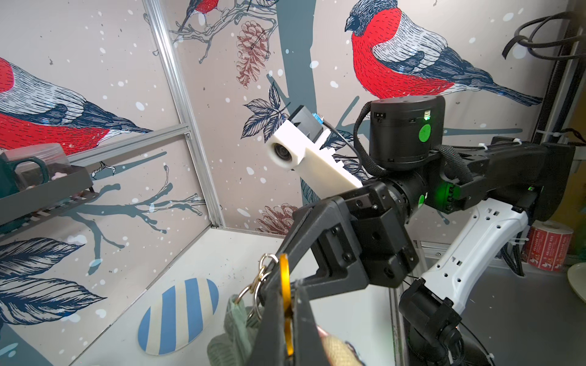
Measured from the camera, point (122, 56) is 0.60 meters away.
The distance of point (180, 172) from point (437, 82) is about 0.89 meters.
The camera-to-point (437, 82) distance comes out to 0.50 meters.
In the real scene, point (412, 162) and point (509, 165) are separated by 0.17 meters, point to point.
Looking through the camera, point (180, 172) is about 0.83 meters away.
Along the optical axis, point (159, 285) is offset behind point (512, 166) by 0.39 meters.
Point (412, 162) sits 0.20 meters from the camera.
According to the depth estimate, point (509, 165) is 0.26 meters from the camera.
